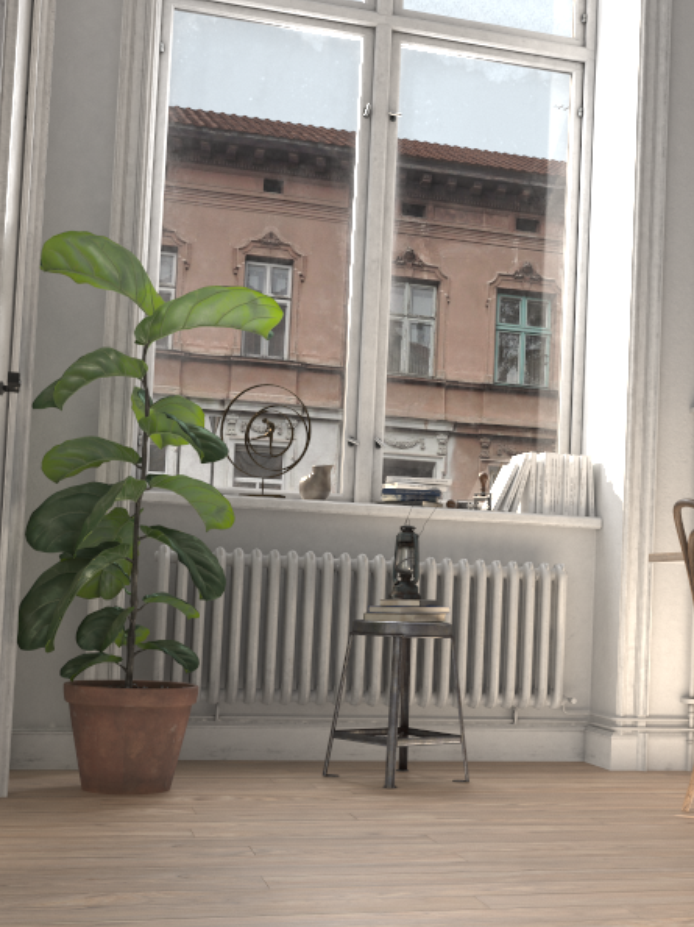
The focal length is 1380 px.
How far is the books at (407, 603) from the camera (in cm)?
468.6
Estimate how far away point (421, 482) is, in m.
5.276
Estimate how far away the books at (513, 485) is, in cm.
540.5
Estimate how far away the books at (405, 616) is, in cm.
467.6
